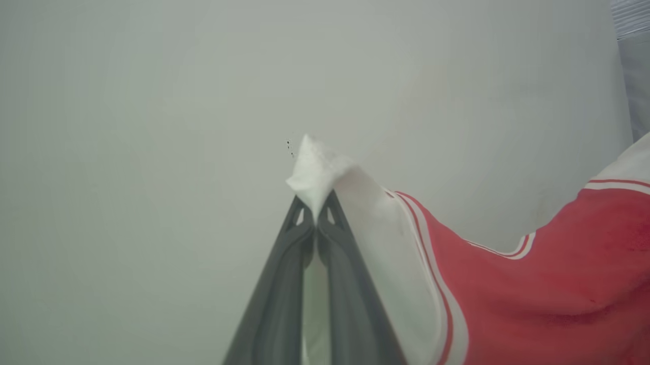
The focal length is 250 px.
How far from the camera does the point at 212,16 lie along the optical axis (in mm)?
406

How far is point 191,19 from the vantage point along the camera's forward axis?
40.1 centimetres

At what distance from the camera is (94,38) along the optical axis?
377mm

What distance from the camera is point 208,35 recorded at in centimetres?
40.8

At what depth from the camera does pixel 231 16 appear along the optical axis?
41.3 centimetres

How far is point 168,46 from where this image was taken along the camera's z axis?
0.398 metres
